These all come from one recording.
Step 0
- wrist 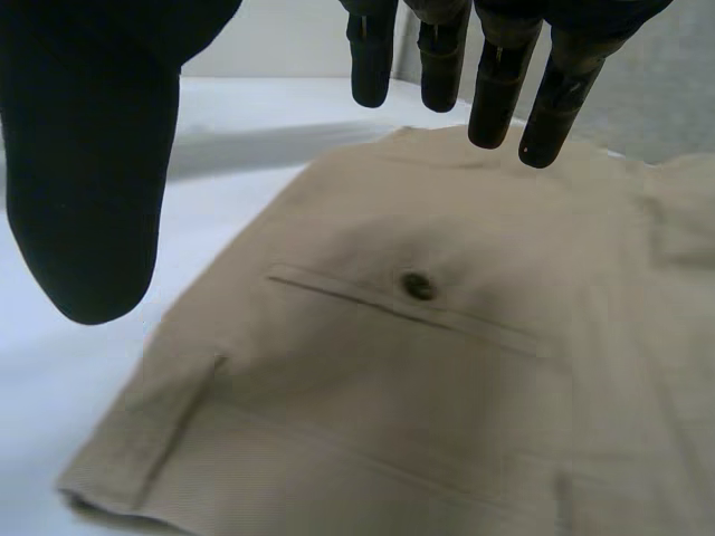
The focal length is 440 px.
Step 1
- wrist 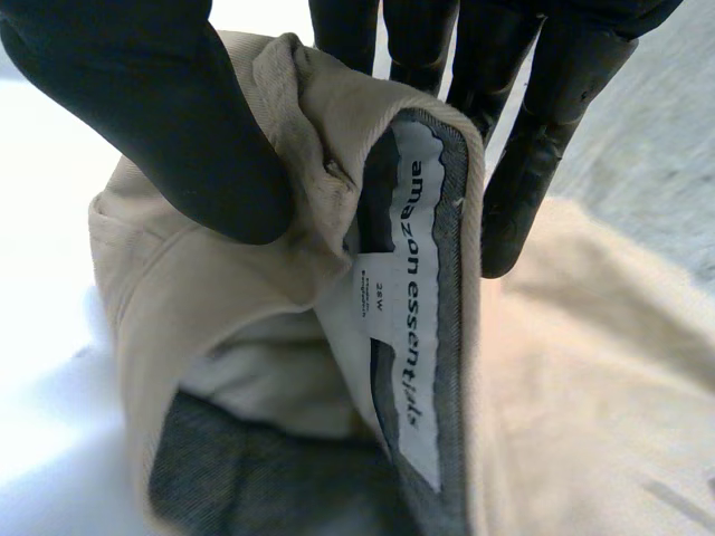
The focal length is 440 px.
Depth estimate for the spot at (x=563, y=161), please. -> Somewhere near 664 millimetres.
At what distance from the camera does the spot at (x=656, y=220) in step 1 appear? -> I'd estimate 607 millimetres.
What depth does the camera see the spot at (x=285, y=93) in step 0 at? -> That's 622 millimetres.
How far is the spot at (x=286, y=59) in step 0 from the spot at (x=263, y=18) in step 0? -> That's roughly 76 millimetres.
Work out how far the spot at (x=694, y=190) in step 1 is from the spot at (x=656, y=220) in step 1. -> Best guess: 56 millimetres.
